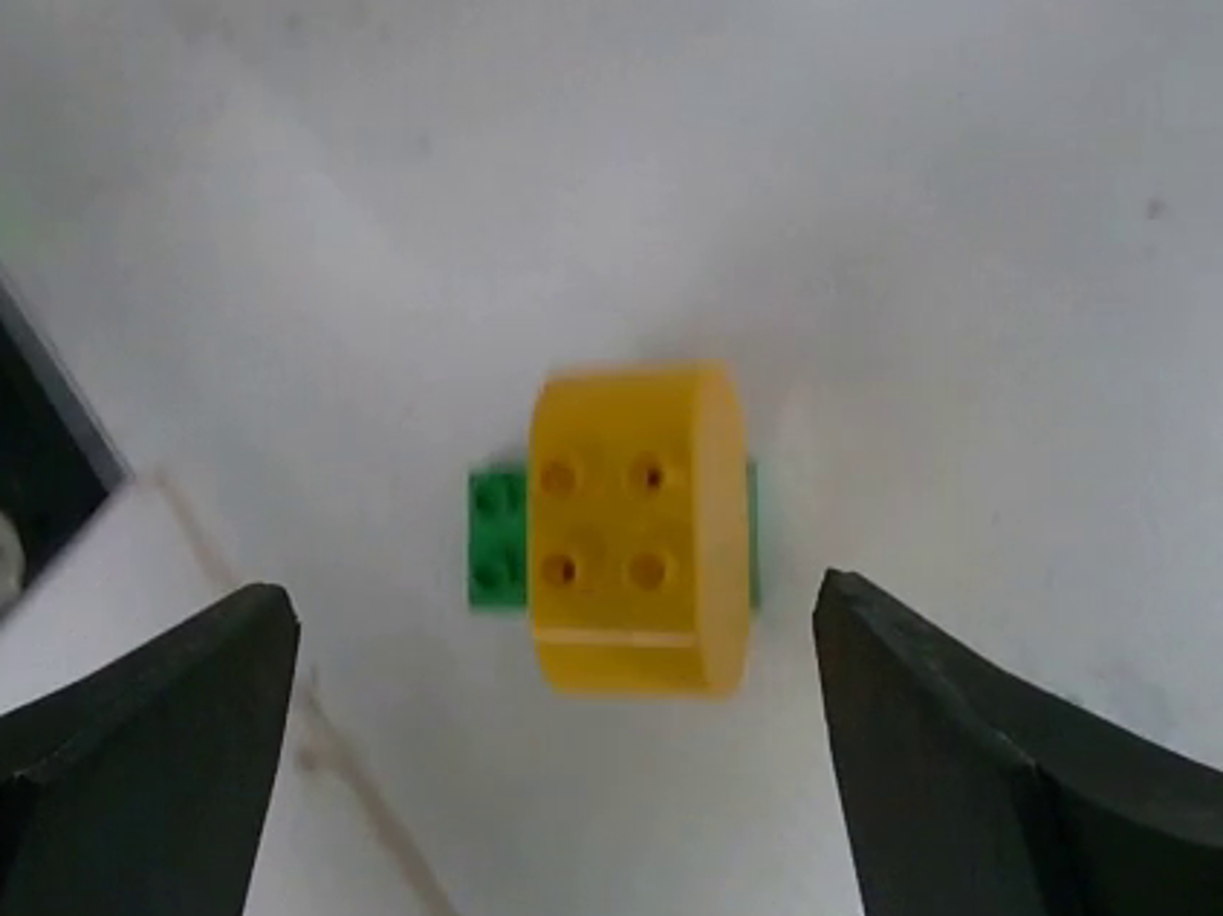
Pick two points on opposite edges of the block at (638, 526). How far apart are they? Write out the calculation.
True size ≈ 5.9 cm
Opposite edges: (638, 368), (638, 694)
Size in the image = 694 − 368 = 326 px
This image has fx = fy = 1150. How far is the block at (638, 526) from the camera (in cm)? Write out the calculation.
Distance = focal length × true size / size in the image = 1150 × 5.9 / 326 = 20.8 cm
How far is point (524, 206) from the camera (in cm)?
26.6
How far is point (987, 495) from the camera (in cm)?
22.3
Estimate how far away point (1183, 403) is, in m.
0.212
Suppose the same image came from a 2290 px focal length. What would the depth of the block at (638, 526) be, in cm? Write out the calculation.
Distance = focal length × true size / size in the image = 2290 × 5.9 / 326 = 41.4 cm
